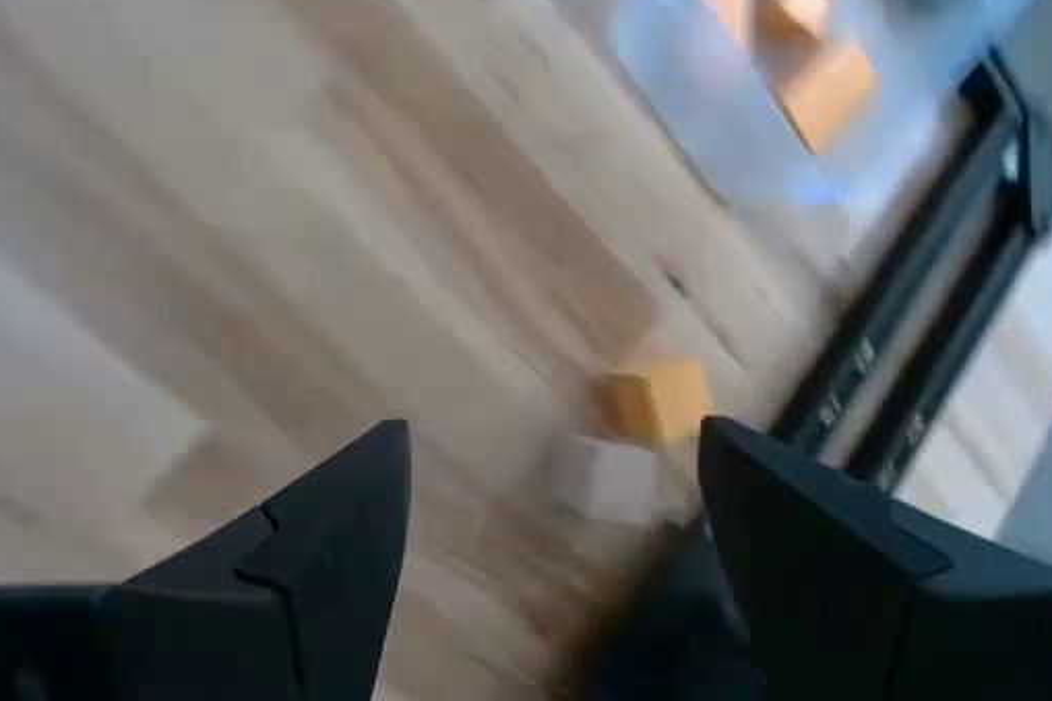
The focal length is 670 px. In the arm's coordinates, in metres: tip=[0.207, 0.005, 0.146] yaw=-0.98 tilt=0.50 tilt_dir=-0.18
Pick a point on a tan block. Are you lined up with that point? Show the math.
Tan block: at (823, 94)
Spot straight below the gripper: (376, 376)
Offset right in the image ≈ 0.209 m
Offset up in the image ≈ 0.130 m
Image right, in the arm's axes = (cos(yaw), sin(yaw)) = (cos(-0.98), sin(-0.98)) = (0.557, -0.830)
Image up, in the arm's axes = (-sin(yaw), cos(yaw)) = (0.830, 0.557)
Move = offset right × image right + offset up × image up = 0.209 × (0.557, -0.830) + 0.130 × (0.830, 0.557) = (0.224, -0.101) m
Target = tip + move = (0.207, 0.005) + (0.224, -0.101) = (0.431, -0.096) m
Length of the move = √(0.224² + (-0.101)²) = 0.246 m
Lined up (within 0.02 m)? 0.246 ≥ 0.02, so no
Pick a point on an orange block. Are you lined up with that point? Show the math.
Orange block: at (658, 398)
Spot straight below the gripper: (376, 376)
Offset right in the image ≈ 0.115 m
Offset up in the image ≈ -0.011 m
Image right, in the arm's axes = (cos(yaw), sin(yaw)) = (cos(-0.98), sin(-0.98)) = (0.557, -0.830)
Image up, in the arm's axes = (-sin(yaw), cos(yaw)) = (0.830, 0.557)
Move = offset right × image right + offset up × image up = 0.115 × (0.557, -0.830) + (-0.011) × (0.830, 0.557) = (0.055, -0.102) m
Target = tip + move = (0.207, 0.005) + (0.055, -0.102) = (0.262, -0.097) m
Length of the move = √(0.055² + (-0.102)²) = 0.116 m
Lined up (within 0.02 m)? 0.116 ≥ 0.02, so no
